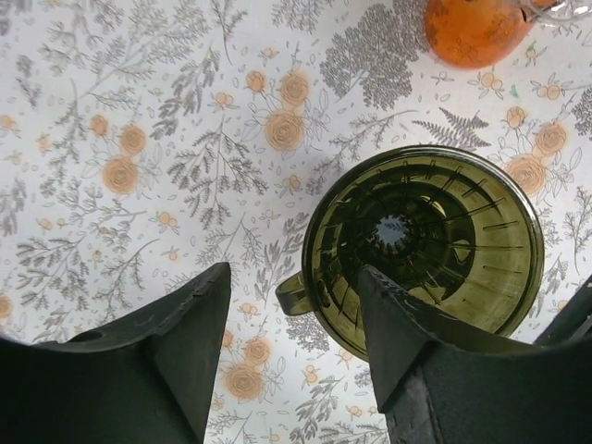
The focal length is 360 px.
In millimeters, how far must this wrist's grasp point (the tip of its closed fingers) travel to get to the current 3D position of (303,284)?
25

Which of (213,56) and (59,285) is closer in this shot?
(213,56)

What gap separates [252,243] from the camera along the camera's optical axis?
0.38 meters

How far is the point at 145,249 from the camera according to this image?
1.291 ft

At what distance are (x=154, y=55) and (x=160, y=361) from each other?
14.52 inches

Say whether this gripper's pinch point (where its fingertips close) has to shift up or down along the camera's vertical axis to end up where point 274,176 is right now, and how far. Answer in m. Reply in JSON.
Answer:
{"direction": "up", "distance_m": 0.069}

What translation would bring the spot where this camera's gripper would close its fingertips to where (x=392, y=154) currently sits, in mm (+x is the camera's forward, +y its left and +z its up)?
(4, -43, 50)

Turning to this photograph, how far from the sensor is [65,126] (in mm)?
381

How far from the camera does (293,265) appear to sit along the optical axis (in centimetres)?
38.1

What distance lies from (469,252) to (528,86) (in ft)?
0.79

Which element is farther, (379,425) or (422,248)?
(379,425)

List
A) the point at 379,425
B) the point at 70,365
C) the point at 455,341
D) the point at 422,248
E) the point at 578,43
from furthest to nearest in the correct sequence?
1. the point at 379,425
2. the point at 578,43
3. the point at 422,248
4. the point at 455,341
5. the point at 70,365

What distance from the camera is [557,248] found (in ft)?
1.16

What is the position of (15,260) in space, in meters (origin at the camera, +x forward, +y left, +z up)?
(0.410, 0.324, -0.040)

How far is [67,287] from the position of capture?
1.343 feet

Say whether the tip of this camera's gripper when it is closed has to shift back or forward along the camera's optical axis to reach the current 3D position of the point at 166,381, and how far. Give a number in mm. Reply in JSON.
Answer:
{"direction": "back", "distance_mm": 72}

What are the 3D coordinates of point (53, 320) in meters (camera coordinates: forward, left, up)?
(0.418, 0.286, -0.111)

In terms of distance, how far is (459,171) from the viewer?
161 millimetres

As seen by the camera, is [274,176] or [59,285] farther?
[59,285]

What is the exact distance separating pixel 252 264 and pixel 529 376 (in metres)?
0.35

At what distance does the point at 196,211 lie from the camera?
382mm

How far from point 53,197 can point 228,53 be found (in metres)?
0.25

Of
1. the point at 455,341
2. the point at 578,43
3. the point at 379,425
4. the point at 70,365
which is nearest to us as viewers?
the point at 70,365

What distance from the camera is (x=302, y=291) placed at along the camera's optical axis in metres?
0.17

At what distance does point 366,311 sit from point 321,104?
0.881 ft

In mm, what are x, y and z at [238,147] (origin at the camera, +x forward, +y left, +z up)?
(368, 60, 79)
